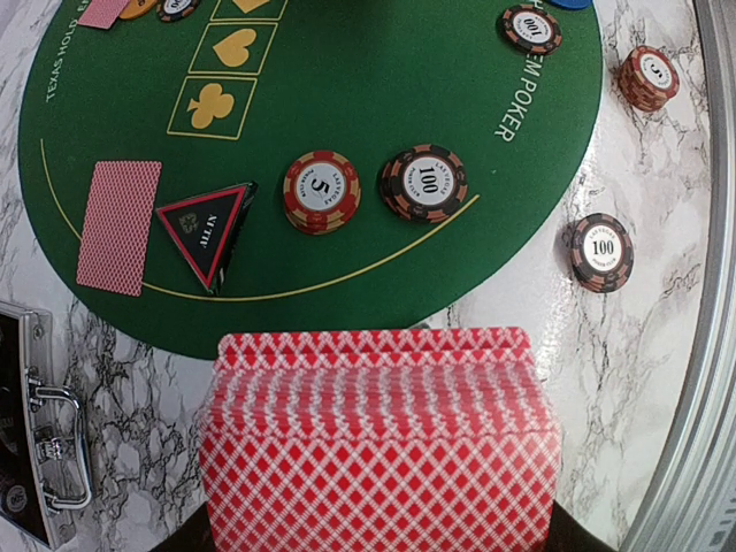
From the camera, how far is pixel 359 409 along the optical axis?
0.06 m

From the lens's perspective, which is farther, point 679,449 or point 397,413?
point 679,449

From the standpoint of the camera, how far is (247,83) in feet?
0.70

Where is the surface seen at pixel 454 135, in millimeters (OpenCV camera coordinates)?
(45, -84, 206)

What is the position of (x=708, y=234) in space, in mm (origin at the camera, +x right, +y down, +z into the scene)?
(230, -34, 198)

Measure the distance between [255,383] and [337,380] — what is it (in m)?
0.01

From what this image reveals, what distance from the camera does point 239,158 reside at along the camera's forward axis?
0.21m

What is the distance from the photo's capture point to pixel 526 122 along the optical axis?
0.667ft

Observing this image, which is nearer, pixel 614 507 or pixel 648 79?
pixel 648 79

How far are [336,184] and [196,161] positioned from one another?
96 millimetres

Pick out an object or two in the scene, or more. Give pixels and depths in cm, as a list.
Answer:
- mat (380,69): 20.9 cm

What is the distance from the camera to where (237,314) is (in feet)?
0.70

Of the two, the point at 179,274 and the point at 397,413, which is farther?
the point at 179,274

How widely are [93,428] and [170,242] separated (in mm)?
157

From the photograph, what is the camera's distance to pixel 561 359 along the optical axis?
20.5cm

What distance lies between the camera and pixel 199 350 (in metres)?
0.21

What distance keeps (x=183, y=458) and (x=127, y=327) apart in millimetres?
94

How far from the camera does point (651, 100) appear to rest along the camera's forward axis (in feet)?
0.61
